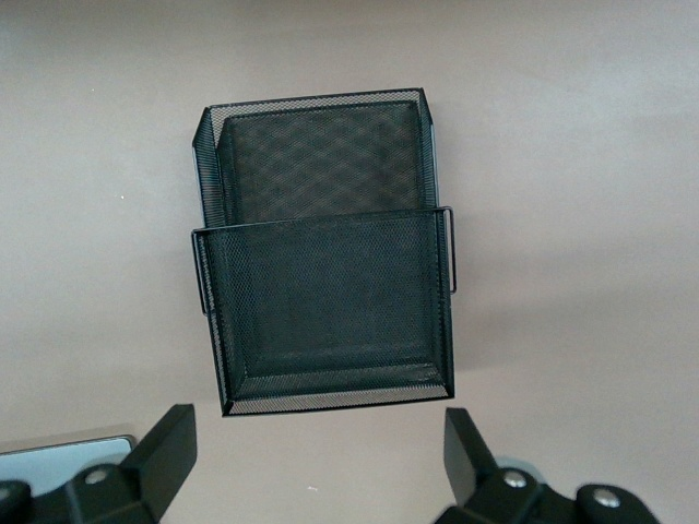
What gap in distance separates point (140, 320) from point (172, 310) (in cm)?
4.7

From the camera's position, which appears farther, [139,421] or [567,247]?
[139,421]

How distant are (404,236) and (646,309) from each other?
0.358 metres

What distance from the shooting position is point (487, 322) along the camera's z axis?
58.3cm

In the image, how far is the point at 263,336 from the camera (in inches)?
22.69

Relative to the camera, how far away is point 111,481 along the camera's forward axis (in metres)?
0.105

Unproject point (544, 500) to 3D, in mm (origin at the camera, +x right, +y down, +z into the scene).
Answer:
(47, 57, 101)

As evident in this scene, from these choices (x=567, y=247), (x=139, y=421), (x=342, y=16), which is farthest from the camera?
(x=139, y=421)

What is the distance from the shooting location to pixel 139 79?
0.532 metres

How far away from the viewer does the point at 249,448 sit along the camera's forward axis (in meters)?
0.613

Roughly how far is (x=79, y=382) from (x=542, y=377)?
658 mm

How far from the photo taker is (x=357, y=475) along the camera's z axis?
2.033 ft

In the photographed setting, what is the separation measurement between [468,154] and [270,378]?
0.380m

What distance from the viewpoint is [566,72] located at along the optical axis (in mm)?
531

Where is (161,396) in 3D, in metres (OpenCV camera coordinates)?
(-0.273, 0.190, 0.600)

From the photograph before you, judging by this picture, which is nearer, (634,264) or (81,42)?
(81,42)

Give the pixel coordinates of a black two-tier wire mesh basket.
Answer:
[327,285]

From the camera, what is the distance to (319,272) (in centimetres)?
56.4
